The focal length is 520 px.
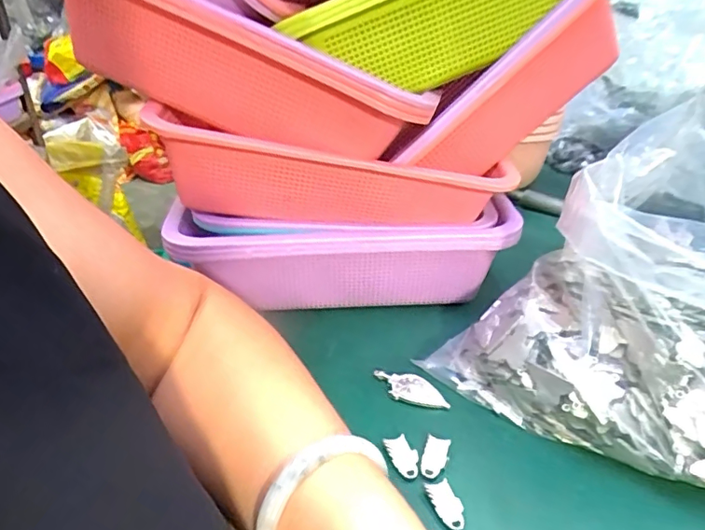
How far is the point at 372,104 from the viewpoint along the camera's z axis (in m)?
0.353

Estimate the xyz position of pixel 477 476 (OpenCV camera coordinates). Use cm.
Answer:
(7.8, 13.1, 32.6)

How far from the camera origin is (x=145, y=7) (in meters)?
0.357

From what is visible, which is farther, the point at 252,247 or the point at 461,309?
the point at 461,309

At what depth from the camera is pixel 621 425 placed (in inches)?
12.21

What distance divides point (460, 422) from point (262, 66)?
0.283 metres

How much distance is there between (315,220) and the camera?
43.4cm

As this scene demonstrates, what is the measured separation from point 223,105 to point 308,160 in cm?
7.7

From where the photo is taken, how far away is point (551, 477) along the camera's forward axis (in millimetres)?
329

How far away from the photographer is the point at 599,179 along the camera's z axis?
35.9 cm

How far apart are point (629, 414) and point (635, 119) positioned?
0.576 metres

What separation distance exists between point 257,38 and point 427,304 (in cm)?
26.8

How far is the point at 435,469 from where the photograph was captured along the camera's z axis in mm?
329

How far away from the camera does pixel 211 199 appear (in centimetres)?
42.6

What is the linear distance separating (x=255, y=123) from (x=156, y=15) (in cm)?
9.6

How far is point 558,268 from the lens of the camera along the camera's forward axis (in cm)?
40.9

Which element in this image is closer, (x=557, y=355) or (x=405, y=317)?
(x=557, y=355)

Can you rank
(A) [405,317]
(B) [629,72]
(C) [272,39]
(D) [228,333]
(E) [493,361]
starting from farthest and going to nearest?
(B) [629,72] → (A) [405,317] → (E) [493,361] → (C) [272,39] → (D) [228,333]

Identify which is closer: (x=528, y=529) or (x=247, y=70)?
(x=528, y=529)

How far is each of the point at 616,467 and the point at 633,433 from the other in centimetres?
4.1

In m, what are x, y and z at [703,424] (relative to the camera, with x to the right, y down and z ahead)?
(0.196, 0.089, 0.293)

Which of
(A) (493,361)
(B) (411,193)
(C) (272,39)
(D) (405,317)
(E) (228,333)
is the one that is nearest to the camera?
(E) (228,333)

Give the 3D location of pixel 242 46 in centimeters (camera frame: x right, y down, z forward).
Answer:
(-7.3, -14.6, 35.0)
